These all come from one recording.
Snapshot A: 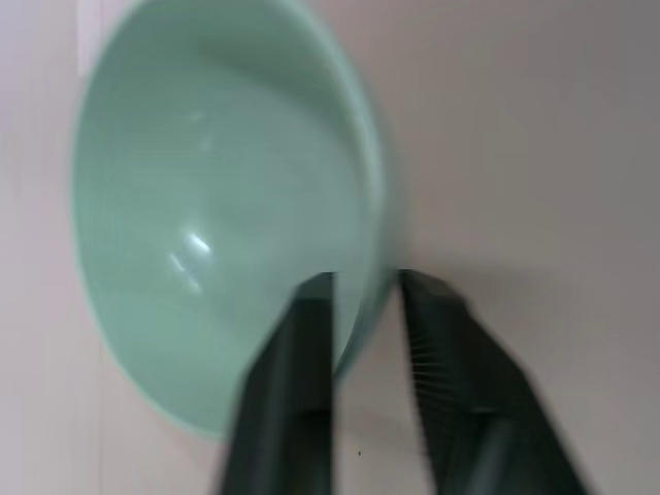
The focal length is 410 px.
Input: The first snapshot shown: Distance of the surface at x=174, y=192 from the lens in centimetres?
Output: 15.8
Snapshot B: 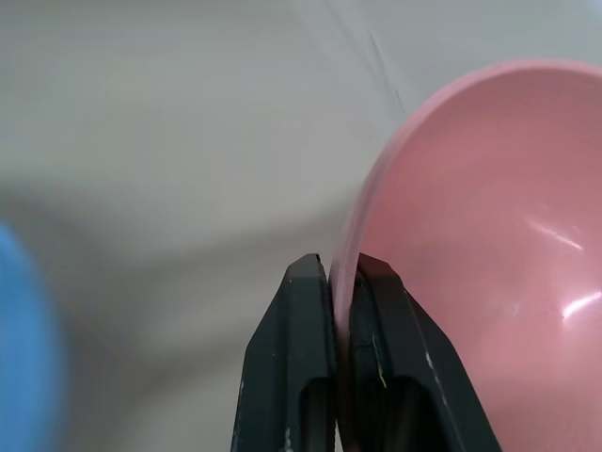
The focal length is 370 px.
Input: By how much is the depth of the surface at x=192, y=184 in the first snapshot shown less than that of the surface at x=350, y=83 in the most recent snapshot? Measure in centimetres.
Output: 11.2
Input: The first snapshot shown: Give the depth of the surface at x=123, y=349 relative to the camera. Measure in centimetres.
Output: 14.6
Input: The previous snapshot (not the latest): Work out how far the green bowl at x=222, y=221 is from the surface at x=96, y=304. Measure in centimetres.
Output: 5.5
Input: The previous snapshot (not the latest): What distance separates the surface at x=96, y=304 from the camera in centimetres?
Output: 14.9
